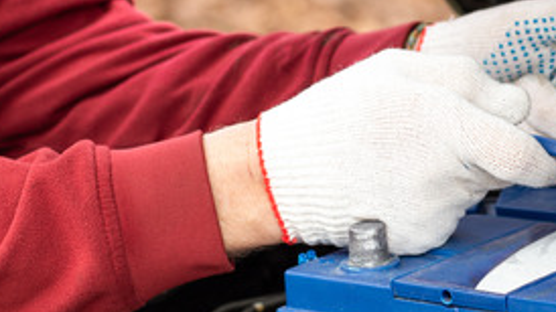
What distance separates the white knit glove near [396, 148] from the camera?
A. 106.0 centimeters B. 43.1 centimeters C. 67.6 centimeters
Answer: A
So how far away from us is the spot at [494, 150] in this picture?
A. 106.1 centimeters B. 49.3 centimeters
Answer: A
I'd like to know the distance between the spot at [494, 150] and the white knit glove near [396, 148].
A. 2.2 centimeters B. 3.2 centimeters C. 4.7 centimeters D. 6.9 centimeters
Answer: C
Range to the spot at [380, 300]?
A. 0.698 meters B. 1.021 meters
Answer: B
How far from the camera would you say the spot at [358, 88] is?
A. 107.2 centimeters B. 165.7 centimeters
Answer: A
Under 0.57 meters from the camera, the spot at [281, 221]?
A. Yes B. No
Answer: B
